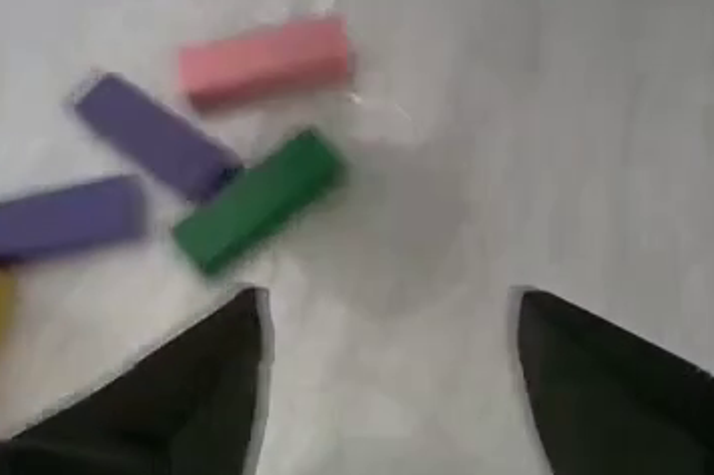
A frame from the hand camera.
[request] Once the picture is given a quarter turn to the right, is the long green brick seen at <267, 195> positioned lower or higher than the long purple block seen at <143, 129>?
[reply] Lower
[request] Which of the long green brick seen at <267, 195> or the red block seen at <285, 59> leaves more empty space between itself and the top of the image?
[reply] The long green brick
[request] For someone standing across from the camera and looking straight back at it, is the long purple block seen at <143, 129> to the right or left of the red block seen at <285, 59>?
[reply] Right
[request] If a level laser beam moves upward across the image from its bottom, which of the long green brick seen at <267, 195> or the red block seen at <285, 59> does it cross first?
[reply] The long green brick
